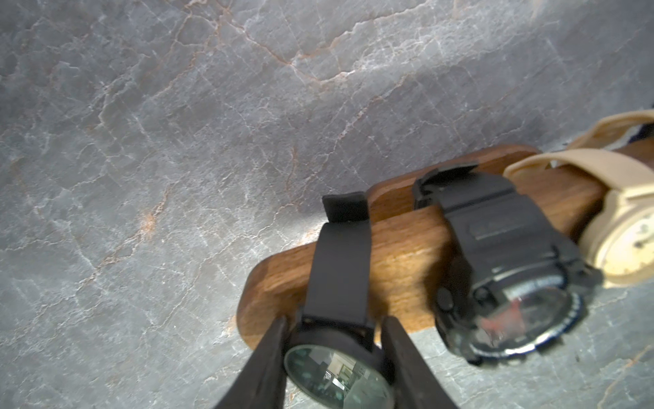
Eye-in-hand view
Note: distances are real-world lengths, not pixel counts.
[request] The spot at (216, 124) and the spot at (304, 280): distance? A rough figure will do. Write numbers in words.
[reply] five inches
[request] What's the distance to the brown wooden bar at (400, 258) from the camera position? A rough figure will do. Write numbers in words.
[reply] three inches
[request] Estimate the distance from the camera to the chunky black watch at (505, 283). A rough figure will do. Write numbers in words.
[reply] three inches
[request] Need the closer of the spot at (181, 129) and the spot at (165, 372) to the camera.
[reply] the spot at (181, 129)
